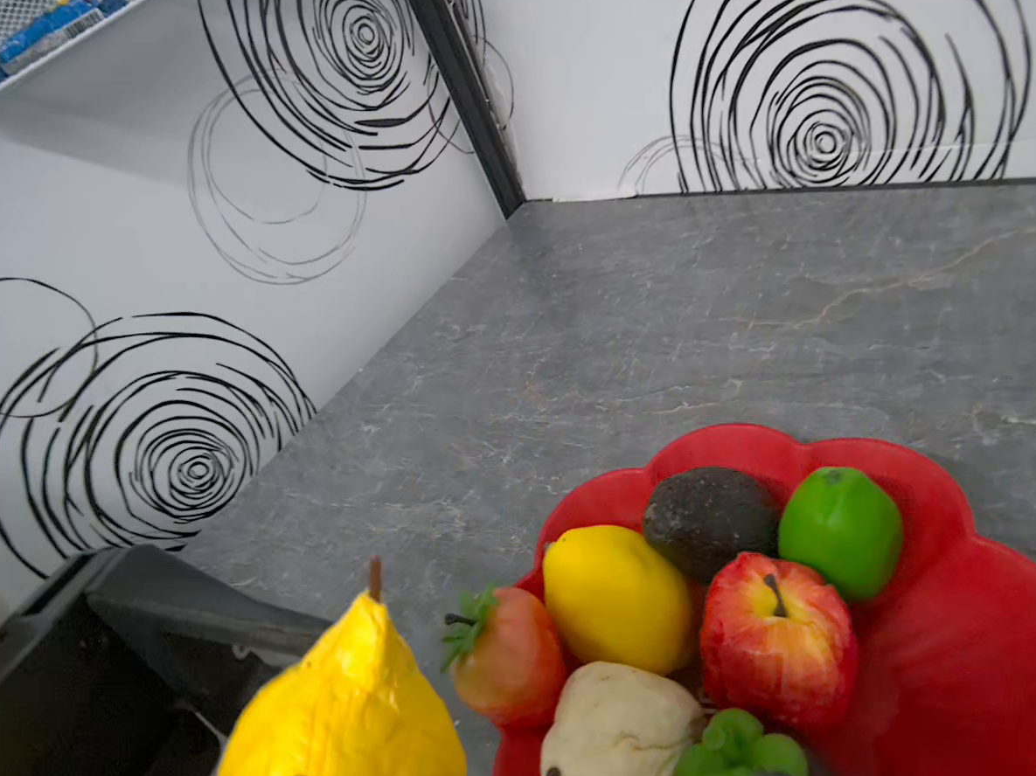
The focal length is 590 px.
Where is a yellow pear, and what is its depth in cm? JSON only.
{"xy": [349, 744], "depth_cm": 11.8}
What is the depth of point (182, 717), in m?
0.179
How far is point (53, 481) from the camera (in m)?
0.581
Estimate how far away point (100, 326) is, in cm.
58.0
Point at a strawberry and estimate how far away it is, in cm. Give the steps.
Location: (502, 660)
Edges: (451, 662), (565, 654)
Apparent size = √((565 − 451)² + (662 − 654)²) = 114 px
Actual size ≈ 5.4 cm
Distance = focal length × actual size ÷ apparent size = 590 × 5.4 ÷ 114 = 27.9 cm
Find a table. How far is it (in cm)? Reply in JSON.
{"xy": [893, 310], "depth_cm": 41.9}
